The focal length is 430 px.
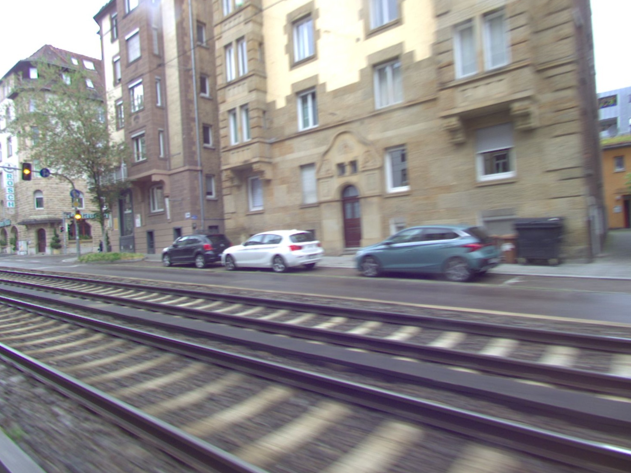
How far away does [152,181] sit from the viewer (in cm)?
2618

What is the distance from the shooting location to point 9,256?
4741 cm

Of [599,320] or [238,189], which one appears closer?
[599,320]

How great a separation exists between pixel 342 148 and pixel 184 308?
422 inches

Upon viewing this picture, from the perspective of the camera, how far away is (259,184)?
2110 cm

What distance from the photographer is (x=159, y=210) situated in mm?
29045

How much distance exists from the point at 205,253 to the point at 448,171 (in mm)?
10058

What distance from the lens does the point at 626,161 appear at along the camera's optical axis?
3151 cm

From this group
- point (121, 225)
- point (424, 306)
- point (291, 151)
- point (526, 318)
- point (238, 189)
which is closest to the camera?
point (526, 318)

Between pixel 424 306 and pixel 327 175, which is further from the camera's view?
pixel 327 175

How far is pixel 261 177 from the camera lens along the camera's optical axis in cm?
2070

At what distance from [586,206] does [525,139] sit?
106 inches

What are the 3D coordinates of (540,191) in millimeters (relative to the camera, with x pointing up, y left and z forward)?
(1390, -7110, 14008)

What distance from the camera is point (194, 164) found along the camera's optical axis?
25966 millimetres

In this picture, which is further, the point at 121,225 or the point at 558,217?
the point at 121,225

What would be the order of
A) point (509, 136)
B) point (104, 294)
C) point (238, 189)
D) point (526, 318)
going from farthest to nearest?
point (238, 189)
point (509, 136)
point (104, 294)
point (526, 318)

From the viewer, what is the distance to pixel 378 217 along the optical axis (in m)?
17.4

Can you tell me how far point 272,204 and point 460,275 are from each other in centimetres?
1147

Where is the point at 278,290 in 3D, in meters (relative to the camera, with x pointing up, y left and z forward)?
(-1.53, 1.09, 12.44)

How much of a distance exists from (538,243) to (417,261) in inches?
164

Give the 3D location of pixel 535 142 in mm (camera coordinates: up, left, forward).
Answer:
(2910, -6990, 14012)

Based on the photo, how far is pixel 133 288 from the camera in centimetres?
1385

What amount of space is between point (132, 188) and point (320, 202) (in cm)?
1342
